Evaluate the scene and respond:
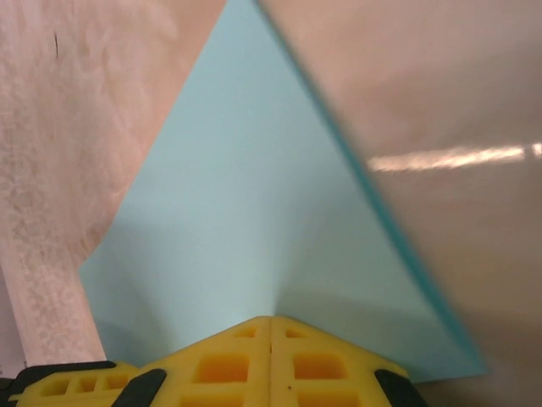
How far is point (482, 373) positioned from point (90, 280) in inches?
8.39

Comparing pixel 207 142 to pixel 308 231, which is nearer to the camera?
pixel 308 231

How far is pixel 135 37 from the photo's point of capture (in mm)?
117

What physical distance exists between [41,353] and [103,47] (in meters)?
0.453

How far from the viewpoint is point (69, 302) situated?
26.3cm

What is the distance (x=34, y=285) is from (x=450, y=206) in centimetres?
43.1

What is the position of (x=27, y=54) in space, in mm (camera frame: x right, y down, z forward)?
(-154, -96, 208)

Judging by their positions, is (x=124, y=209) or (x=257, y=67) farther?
(x=124, y=209)

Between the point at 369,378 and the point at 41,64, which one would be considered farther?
the point at 41,64

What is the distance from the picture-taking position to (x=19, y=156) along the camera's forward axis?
282 mm

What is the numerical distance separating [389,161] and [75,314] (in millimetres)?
275

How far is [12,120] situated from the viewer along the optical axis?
0.272m

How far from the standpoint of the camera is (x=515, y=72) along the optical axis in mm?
48

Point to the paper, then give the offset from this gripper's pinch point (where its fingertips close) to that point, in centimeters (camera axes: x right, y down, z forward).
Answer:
(255,213), offset (-0.5, -3.4, -0.1)

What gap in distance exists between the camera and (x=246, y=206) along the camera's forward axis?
3.70 inches

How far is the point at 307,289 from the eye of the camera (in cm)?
8.4

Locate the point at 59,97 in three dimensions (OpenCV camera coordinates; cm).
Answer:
(-11.7, -6.1, 18.2)

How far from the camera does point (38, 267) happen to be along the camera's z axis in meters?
0.324
